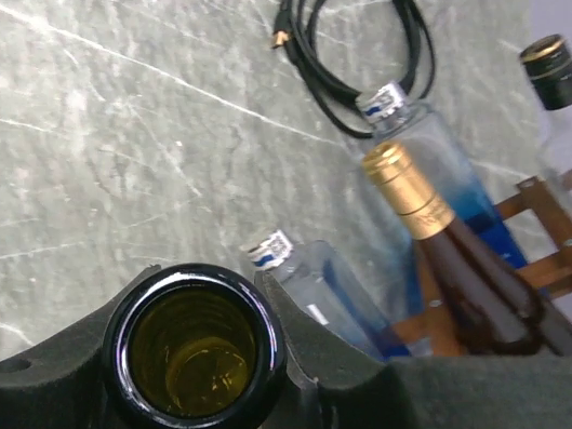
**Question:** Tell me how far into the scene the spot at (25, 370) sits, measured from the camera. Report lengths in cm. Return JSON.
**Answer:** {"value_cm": 6.8}

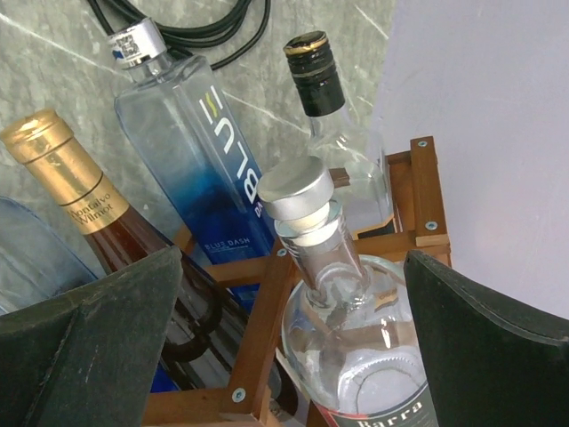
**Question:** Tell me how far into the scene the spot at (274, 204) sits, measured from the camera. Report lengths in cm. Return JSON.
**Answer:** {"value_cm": 16.4}

